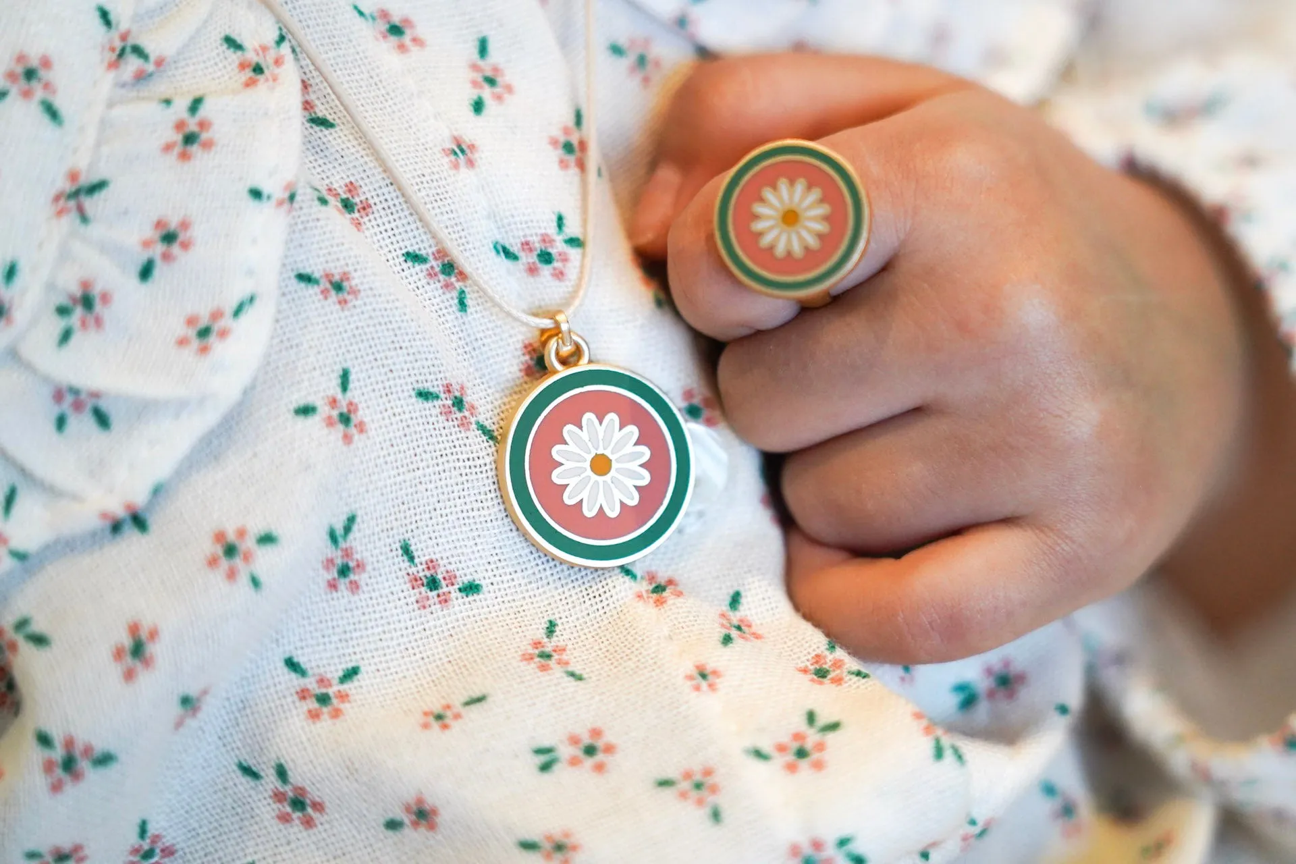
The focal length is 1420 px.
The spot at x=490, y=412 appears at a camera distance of 12.4cm.
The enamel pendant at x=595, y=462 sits 12.5cm from the camera.
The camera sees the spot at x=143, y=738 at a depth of 11.1cm.
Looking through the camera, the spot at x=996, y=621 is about 12.7cm away.
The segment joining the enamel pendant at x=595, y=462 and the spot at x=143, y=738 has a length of 4.3cm.
